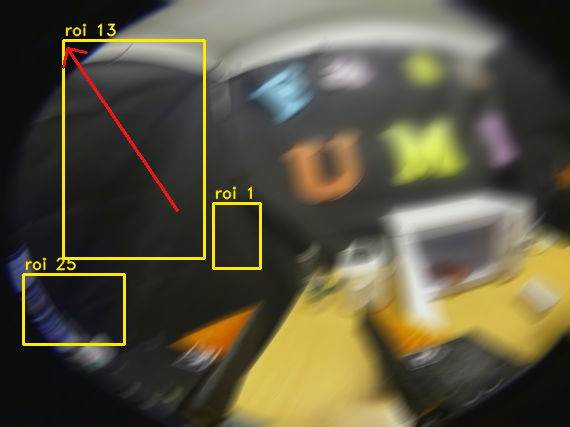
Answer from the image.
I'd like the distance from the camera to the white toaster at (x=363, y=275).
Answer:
17 in
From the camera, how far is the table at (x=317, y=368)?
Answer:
11 in
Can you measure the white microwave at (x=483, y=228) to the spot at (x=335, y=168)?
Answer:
24 in
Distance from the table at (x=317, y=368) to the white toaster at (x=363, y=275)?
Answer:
11 in
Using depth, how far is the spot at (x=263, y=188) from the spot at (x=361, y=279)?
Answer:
23 in
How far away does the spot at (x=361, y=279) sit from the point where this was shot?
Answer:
17 in
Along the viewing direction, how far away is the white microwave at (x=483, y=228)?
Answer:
14 in
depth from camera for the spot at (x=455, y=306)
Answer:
12 in
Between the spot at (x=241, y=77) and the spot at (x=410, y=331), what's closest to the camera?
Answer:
The spot at (x=410, y=331)
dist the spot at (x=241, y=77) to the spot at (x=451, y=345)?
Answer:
50 in
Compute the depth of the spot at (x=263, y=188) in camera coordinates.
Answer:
33 in
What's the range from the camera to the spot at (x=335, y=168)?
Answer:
31 in
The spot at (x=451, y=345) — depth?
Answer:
2 in
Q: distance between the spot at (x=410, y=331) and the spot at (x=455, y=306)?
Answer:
17 in
